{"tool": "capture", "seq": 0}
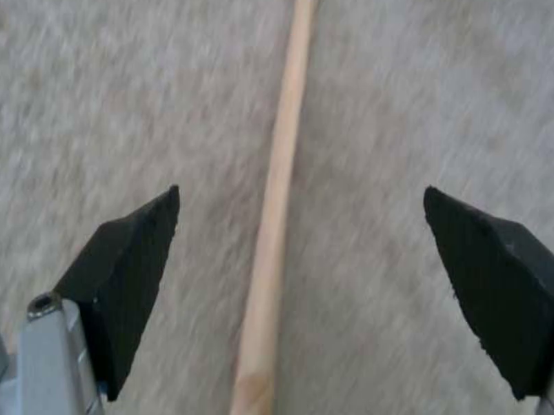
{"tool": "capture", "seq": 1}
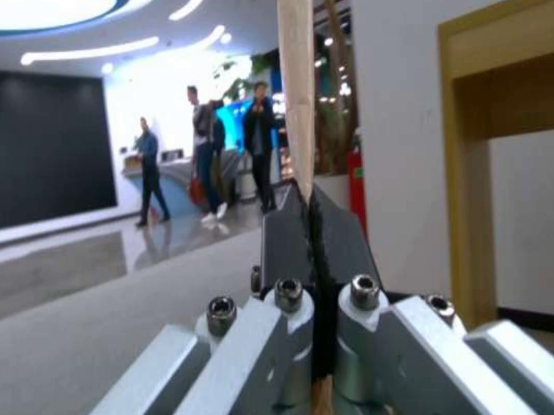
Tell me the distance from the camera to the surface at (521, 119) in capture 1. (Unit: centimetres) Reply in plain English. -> The depth is 102.2 cm.
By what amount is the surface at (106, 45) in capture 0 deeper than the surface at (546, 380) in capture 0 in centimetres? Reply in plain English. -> 15.7 cm.
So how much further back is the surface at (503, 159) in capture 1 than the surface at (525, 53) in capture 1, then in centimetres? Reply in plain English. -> Close to 65.4 cm.
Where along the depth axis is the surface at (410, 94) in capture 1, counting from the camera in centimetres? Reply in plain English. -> That's 158.8 cm.
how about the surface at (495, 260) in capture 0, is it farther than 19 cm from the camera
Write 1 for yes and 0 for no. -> 0
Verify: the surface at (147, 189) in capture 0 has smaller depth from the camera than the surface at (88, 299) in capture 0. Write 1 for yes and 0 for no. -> 0
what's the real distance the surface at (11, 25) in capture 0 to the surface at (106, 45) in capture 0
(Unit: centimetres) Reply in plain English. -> Approximately 7.0 cm.
